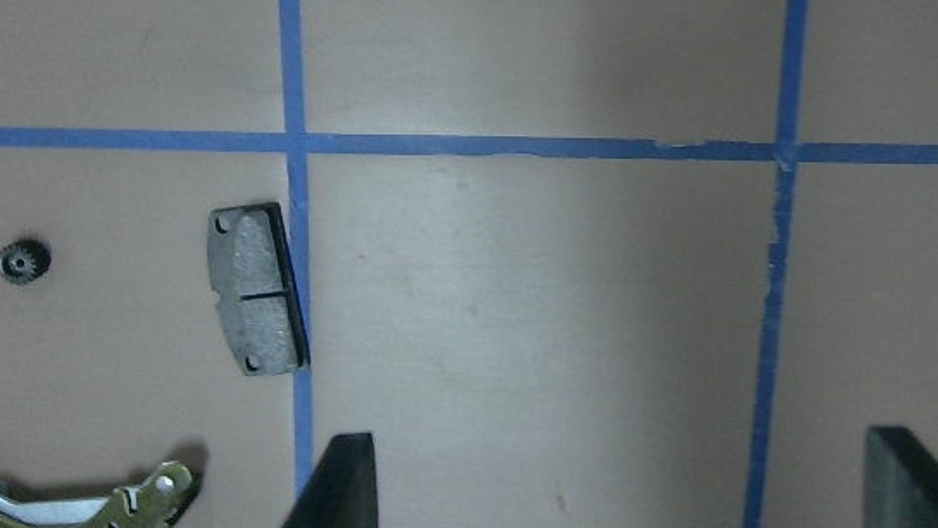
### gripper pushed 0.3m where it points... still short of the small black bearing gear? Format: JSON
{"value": false}

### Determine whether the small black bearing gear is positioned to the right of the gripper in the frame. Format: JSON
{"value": false}

